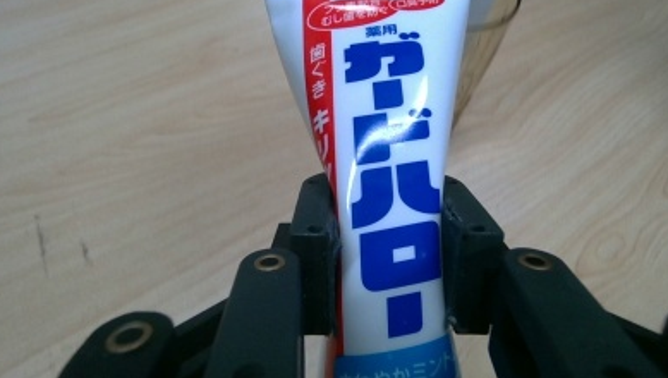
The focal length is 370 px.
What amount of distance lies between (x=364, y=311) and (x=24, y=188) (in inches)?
9.99

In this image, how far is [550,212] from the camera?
0.788 feet

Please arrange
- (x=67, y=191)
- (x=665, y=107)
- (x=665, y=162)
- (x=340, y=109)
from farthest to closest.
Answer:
(x=665, y=107) → (x=665, y=162) → (x=67, y=191) → (x=340, y=109)

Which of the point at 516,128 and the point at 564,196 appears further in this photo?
the point at 516,128

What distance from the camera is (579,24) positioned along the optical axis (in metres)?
0.335

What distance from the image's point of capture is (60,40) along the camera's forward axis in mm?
300

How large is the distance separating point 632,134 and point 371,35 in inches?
11.30

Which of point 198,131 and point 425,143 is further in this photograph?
point 198,131

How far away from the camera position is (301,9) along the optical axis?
8.6cm

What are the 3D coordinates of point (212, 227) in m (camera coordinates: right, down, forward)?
(-0.074, 0.023, 0.227)

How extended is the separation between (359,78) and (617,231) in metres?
0.237

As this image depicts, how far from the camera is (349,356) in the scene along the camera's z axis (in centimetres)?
8.4

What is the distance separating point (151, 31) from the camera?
0.309 metres

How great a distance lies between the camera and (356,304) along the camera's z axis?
84mm

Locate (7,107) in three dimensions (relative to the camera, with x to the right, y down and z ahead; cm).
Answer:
(-23.3, -5.8, 26.5)

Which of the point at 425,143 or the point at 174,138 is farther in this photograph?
the point at 174,138

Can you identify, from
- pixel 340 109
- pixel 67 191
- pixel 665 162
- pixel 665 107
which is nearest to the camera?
pixel 340 109

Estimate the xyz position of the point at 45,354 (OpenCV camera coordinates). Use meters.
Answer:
(-0.146, 0.084, 0.191)

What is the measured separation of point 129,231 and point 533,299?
22.5 cm

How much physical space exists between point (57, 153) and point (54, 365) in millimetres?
134

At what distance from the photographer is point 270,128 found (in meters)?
0.265

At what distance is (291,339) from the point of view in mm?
53

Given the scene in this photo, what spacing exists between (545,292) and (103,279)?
0.733 ft
